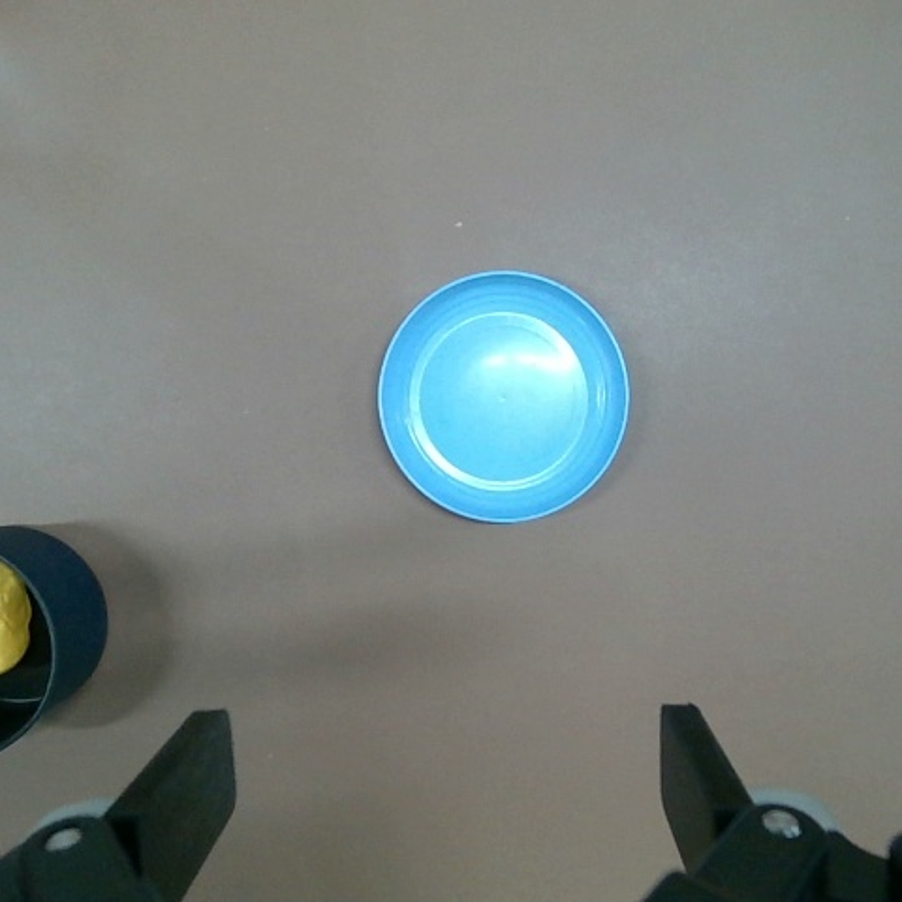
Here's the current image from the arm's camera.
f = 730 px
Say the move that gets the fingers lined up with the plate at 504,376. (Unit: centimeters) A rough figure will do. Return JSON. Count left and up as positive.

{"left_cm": -2, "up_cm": 7}

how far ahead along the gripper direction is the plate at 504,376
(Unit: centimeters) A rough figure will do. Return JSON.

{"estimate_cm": 44}

